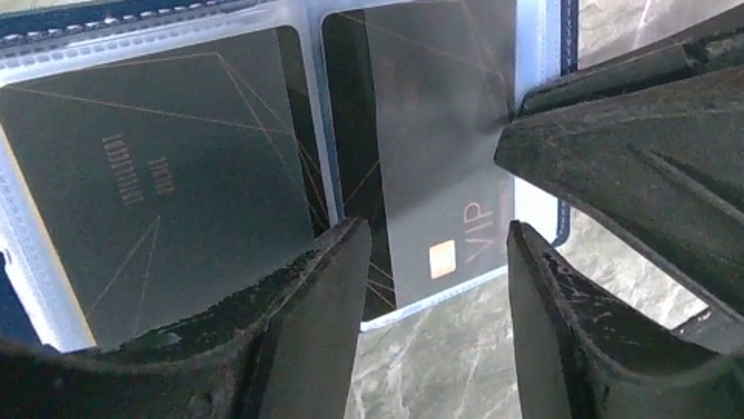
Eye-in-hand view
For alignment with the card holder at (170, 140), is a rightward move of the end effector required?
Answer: no
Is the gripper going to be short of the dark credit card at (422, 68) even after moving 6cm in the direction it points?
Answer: no
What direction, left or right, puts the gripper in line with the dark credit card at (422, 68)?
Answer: left
